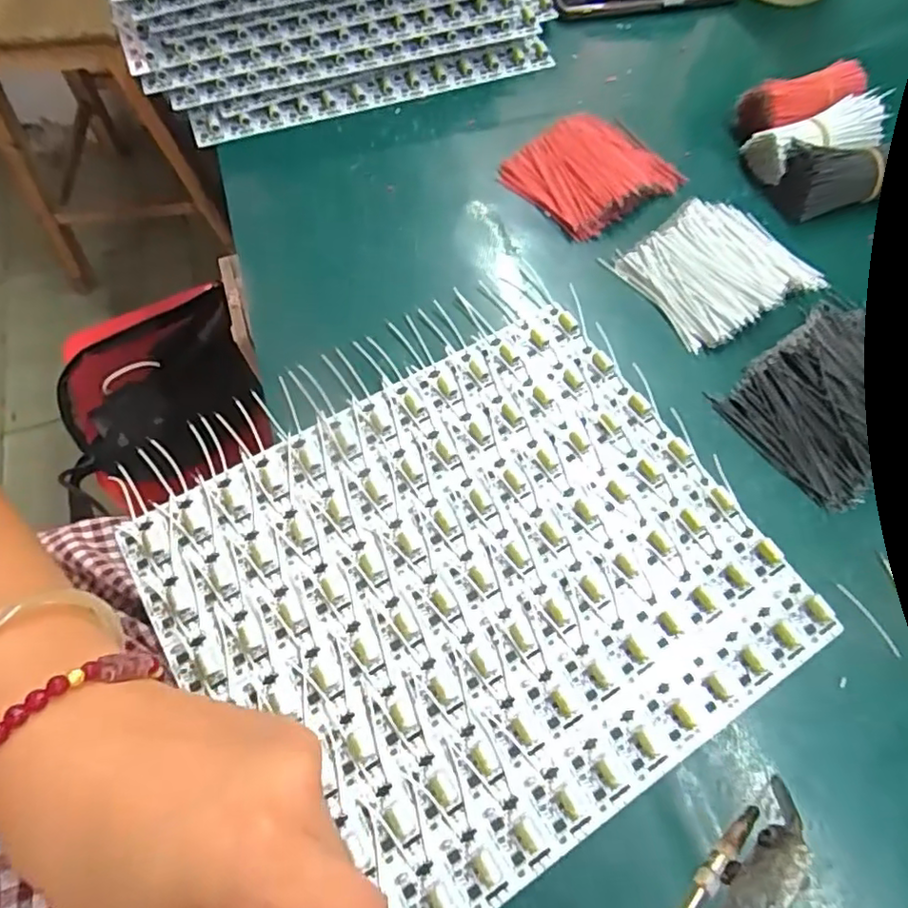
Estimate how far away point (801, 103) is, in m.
0.426
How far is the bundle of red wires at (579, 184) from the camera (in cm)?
42.8
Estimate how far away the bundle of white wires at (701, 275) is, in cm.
38.8
